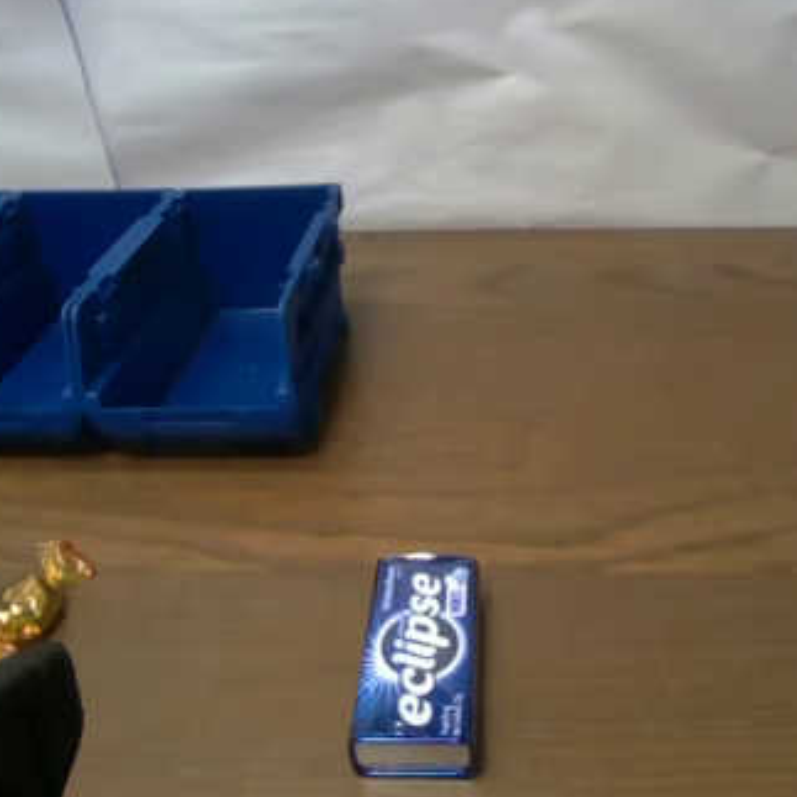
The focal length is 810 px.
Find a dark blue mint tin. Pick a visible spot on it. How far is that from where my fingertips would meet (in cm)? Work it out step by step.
Where the fingertips would meet: pixel (474, 648), depth ≈ 9.9 cm
Dark blue mint tin: pixel (413, 726), depth ≈ 24.9 cm
Forward = object depth − fingertip depth = 24.9 − 9.9 = 15.0 cm
Right of the fingertips ≈ -1.8 cm
Down from the fingertips ≈ 7.0 cm
Straight-line distance = √(forward² + right² + down²) = √(15.0² + (-1.8)² + 7.0²) = 16.7 cm
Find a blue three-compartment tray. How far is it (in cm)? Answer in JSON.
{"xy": [67, 317], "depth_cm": 35.7}
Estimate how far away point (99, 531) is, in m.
0.35
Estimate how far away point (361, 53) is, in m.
0.54
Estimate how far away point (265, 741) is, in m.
0.27
